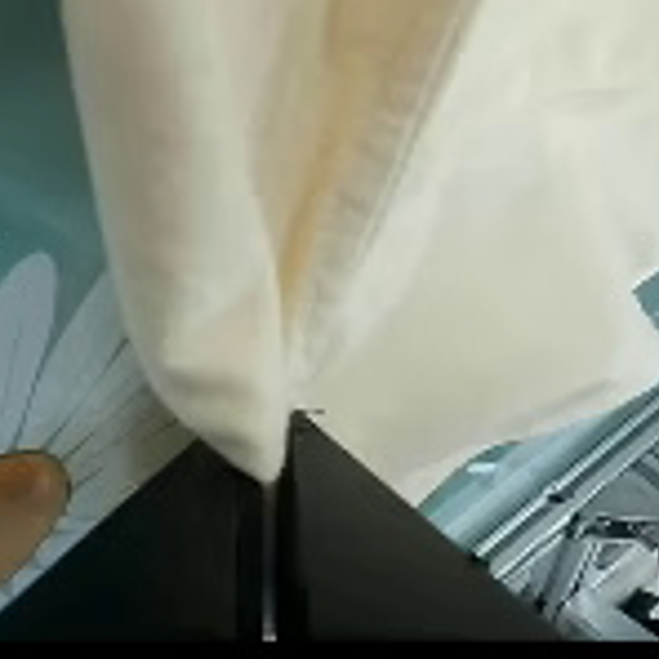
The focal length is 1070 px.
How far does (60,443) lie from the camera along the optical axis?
187 mm

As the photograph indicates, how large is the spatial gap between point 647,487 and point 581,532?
3.2 cm

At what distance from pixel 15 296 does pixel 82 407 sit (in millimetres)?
33

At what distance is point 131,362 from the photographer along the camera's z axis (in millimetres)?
188

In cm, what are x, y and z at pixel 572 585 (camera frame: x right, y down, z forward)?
(10.5, 11.1, 47.5)

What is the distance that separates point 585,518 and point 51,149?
13.01 inches

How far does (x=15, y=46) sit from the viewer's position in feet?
0.432

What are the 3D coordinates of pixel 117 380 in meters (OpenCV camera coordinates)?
(-0.037, 0.009, 0.188)

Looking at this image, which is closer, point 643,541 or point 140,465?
point 140,465

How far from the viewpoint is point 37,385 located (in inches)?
6.84

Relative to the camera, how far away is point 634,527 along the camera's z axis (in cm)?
43.2

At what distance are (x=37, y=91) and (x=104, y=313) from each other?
4.7 centimetres

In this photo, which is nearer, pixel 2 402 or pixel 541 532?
pixel 2 402

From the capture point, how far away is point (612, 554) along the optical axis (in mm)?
469

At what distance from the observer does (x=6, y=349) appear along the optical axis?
16.3cm

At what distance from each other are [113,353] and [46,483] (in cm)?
2.9

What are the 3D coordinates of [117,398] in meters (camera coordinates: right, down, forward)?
(-0.038, 0.012, 0.191)

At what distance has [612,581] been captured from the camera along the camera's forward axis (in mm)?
493

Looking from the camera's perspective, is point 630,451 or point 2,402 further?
point 630,451

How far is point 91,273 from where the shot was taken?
16.7 cm

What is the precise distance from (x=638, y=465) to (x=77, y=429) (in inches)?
12.00
